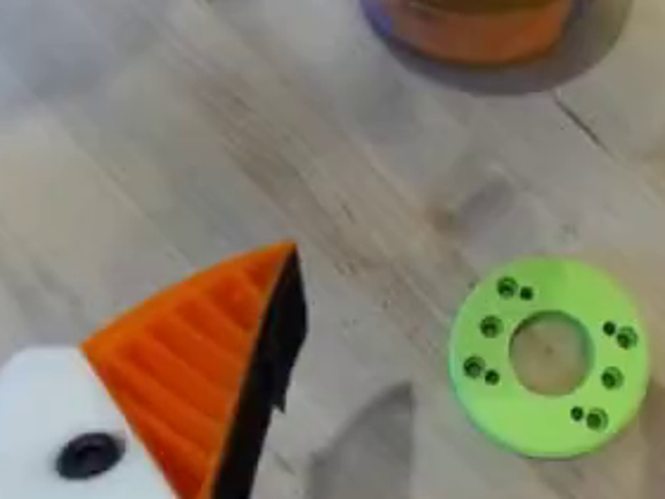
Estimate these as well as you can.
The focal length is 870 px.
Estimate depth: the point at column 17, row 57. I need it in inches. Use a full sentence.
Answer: The point at column 17, row 57 has a depth from the camera of 17.9in.
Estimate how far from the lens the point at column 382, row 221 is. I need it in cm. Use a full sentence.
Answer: Measured from the camera, the point at column 382, row 221 is 41.1cm away.
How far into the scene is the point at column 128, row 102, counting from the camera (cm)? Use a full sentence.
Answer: From the viewpoint of this photo, the point at column 128, row 102 is 44.2cm away.
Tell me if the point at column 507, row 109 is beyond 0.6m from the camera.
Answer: No
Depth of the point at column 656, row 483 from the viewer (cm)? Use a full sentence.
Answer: From where the picture was taken, the point at column 656, row 483 is about 36.4cm away.
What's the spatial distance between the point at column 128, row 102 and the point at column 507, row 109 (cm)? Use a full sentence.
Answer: The Euclidean distance from the point at column 128, row 102 to the point at column 507, row 109 measures 18.3cm.
